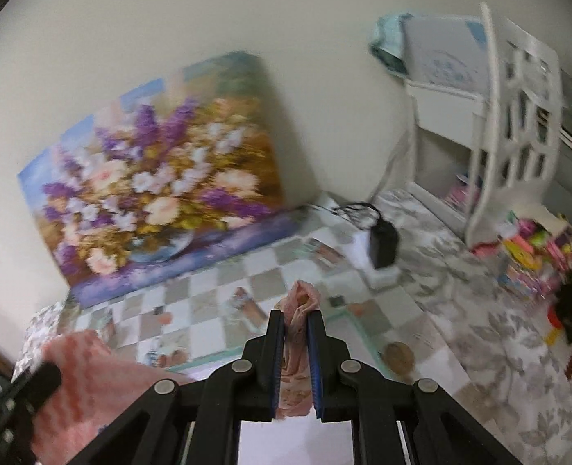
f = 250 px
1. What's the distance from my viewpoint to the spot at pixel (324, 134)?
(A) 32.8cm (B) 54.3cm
(B)
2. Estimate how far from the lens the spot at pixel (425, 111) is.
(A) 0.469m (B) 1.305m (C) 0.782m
(A)
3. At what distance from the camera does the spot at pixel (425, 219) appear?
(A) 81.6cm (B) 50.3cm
(B)
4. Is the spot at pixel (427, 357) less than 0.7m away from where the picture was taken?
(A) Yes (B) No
(A)
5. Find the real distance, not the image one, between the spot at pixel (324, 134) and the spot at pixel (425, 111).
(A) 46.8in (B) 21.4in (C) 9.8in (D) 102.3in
(C)
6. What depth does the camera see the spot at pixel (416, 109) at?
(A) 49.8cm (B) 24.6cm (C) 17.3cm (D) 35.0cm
(A)
